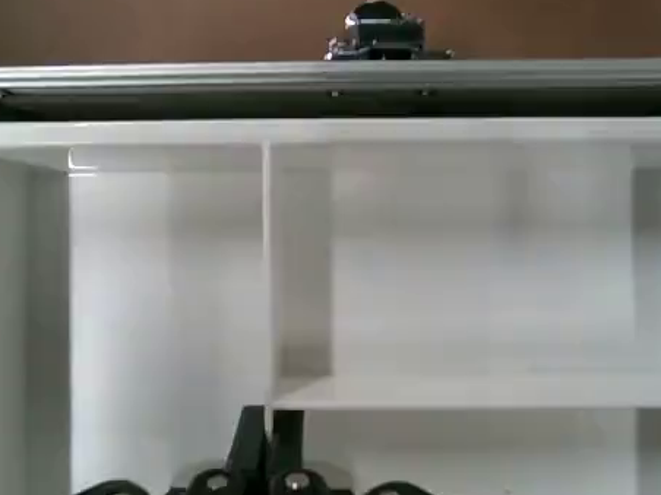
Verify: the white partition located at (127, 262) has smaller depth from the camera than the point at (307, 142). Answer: No.
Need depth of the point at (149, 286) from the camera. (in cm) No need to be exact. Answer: 17 cm.
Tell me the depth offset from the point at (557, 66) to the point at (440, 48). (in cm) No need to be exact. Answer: 11 cm.
